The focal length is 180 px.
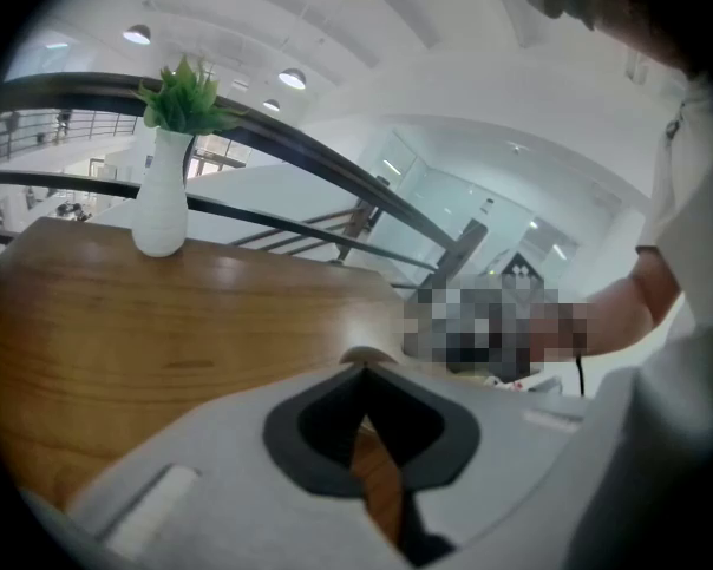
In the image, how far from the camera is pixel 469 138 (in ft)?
8.523

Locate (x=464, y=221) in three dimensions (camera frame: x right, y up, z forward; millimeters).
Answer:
(2056, 1200, 2968)

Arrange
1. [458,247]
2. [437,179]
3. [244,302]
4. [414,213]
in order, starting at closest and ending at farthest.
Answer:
[244,302] < [414,213] < [458,247] < [437,179]

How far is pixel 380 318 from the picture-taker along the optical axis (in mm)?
445

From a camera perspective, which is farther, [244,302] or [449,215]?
[449,215]

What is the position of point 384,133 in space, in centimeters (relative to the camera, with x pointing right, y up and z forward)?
(49.2, 270.2, 257.0)

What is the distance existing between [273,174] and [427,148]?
335.6 centimetres

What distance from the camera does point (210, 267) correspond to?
27.4 cm

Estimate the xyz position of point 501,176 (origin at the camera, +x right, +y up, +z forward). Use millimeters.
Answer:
(2589, 1917, 2332)

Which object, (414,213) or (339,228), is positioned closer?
(414,213)

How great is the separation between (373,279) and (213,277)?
476 millimetres

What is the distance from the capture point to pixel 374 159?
2.868 meters

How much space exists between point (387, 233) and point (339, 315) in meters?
3.958

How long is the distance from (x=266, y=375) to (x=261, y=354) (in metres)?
0.031

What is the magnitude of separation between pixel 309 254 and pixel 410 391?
2326mm

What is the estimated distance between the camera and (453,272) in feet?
4.653

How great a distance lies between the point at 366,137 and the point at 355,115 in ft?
1.552

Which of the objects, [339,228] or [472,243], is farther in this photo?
[339,228]

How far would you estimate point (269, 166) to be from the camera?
57.20 inches

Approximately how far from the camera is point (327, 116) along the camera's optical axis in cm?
313.6

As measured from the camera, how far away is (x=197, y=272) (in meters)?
0.249

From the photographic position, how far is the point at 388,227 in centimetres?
401.1

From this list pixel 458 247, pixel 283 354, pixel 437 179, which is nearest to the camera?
pixel 283 354
